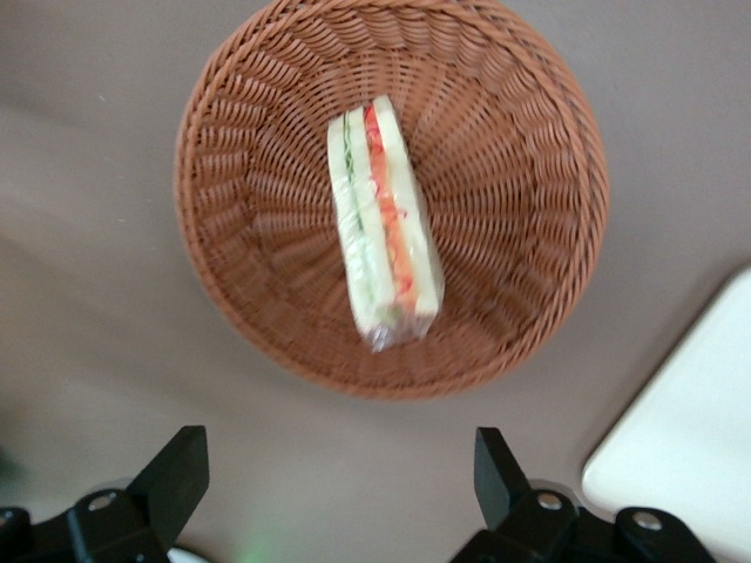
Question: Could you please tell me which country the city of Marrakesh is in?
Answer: Marrakesh is in Morocco.

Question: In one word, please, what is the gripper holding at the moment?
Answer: Nothing

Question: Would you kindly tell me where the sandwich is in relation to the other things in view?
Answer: The sandwich is in the woven basket.

Question: How far ahead of the fingertips is the basket at (x=515, y=141), measured along the gripper's pointing direction? (Unit: inches)
Answer: ~6.9 inches

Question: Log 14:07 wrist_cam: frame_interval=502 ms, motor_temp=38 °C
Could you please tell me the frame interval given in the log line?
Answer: 502 ms

Question: Which direction, left or right, aligns the end effector with the basket at (x=515, y=141)?
Answer: right

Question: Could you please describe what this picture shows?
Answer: A view from above of a round woven basket with a wrapped sandwich in it on a grey surface, with two black gripper fingers at the bottom edge and part of a smooth white object on the right.

